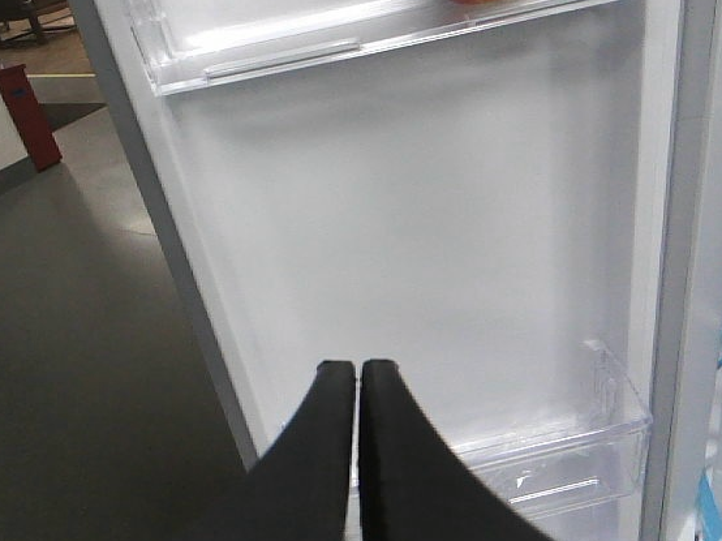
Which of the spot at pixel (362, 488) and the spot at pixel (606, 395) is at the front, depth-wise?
the spot at pixel (362, 488)

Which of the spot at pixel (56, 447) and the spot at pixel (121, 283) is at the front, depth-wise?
the spot at pixel (56, 447)

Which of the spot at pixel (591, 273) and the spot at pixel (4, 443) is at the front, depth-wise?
the spot at pixel (591, 273)

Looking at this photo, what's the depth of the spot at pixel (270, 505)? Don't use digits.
seven centimetres

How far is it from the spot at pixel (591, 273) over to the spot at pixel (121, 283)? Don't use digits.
two hundred thirty centimetres

